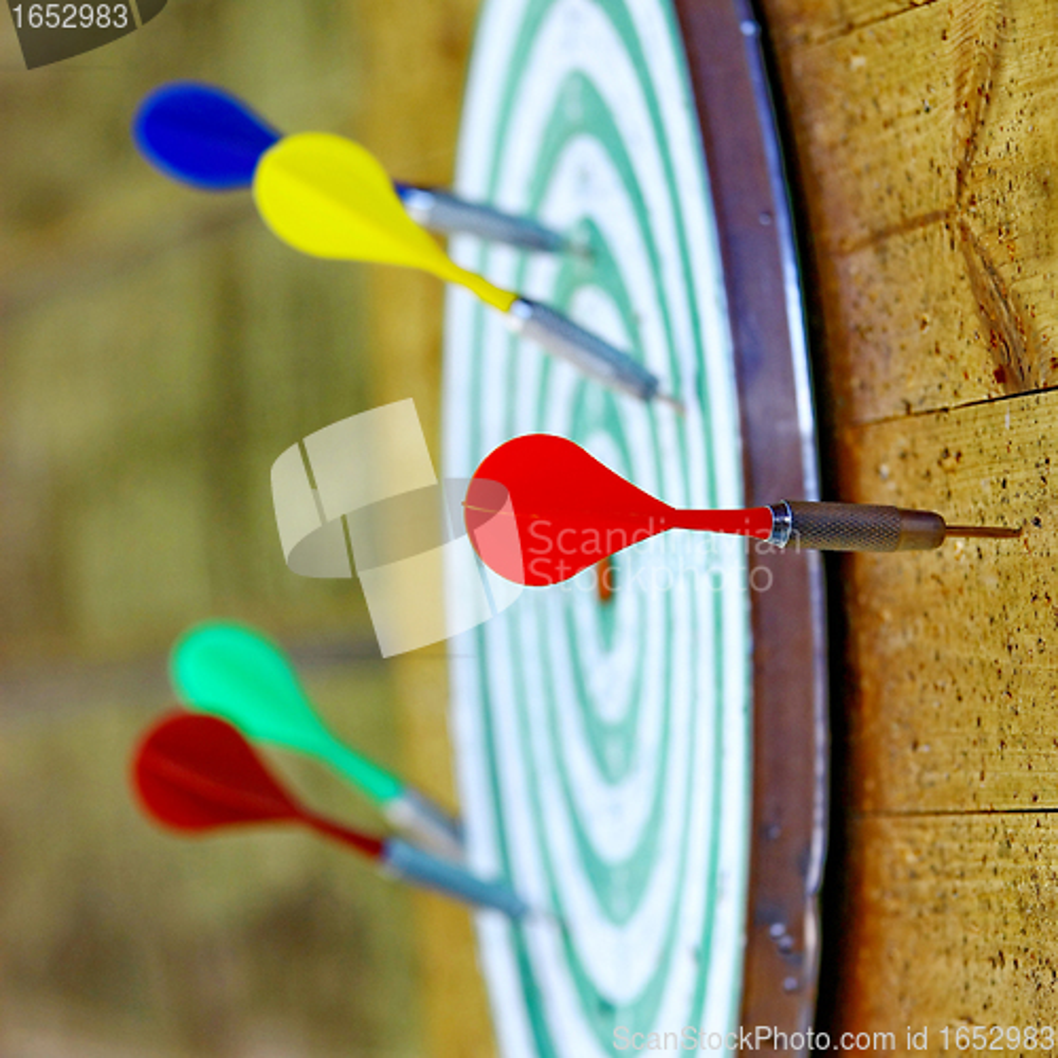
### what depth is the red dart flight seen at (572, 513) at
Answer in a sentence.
The scene depth at the red dart flight seen at (572, 513) is 35.8 cm.

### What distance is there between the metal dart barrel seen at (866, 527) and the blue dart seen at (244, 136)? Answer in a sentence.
The metal dart barrel seen at (866, 527) and the blue dart seen at (244, 136) sit about 20.8 cm from each other.

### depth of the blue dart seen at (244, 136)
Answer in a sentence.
The picture puts the blue dart seen at (244, 136) at a depth of 47.6 cm.

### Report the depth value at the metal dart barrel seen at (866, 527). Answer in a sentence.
From where the picture was taken, the metal dart barrel seen at (866, 527) is about 36.4 cm away.

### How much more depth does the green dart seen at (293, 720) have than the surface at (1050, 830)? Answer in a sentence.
How much farther the green dart seen at (293, 720) is than the surface at (1050, 830) from the camera: 14.9 cm.

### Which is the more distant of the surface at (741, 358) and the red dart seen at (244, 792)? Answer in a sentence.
Looking at the surface at (741, 358) and the red dart seen at (244, 792), the one further back is the red dart seen at (244, 792).

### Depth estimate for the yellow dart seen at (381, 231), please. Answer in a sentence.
The distance from the camera to the yellow dart seen at (381, 231) is 44.3 cm.

